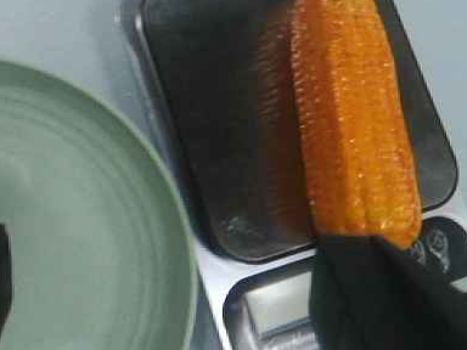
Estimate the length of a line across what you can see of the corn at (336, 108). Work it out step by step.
Physical size ≈ 4.3 cm
Edges: (298, 115), (399, 98)
Size in the image = √((399 − 298)² + (115 − 98)²) = 102 px
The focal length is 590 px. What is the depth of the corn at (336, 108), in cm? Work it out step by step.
Depth = focal length × physical size ÷ size in the image = 590 × 4.3 ÷ 102 = 24.9 cm
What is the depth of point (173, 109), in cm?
27.0
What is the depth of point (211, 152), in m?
0.27
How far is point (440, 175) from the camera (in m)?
0.30
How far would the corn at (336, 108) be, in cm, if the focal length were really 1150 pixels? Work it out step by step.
Depth = focal length × physical size ÷ size in the image = 1150 × 4.3 ÷ 102 = 48.5 cm
